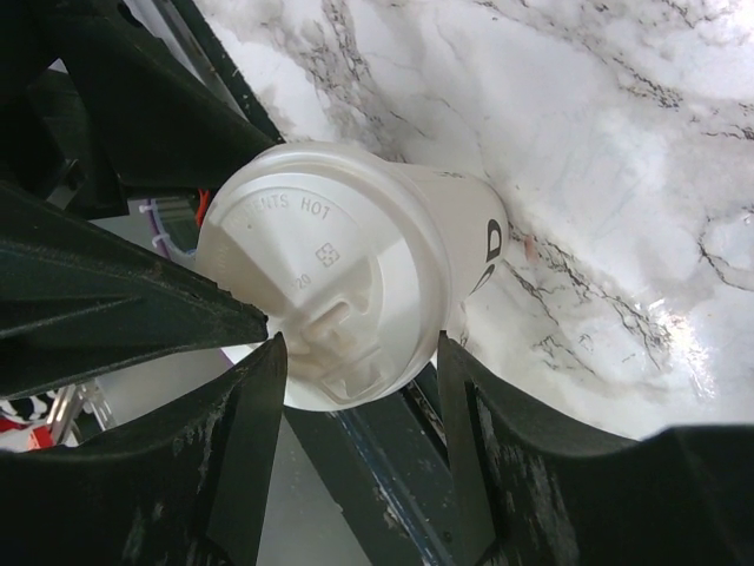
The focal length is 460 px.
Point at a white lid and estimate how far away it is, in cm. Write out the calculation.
Position in the image: (318, 235)
Opposite edges: (258, 157), (407, 381)
Size in the image = √((407 - 258)² + (381 - 157)²) = 269 px
Real size ≈ 8.2 cm
Depth = focal length × real size / size in the image = 460 × 8.2 / 269 = 14.0 cm
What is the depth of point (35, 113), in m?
0.164
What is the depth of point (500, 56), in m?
0.210
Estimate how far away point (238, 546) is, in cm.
9.7
